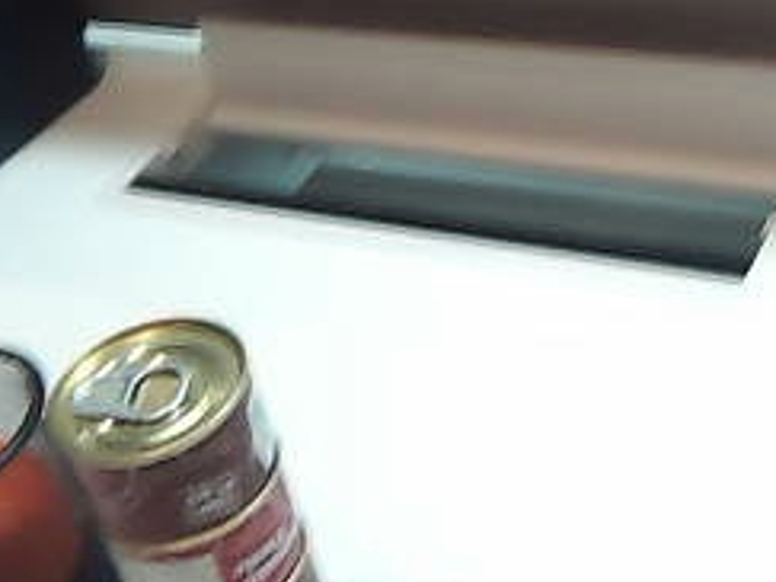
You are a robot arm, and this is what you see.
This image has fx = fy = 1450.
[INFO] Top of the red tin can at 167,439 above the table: 179 mm
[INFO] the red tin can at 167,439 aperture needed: 49 mm
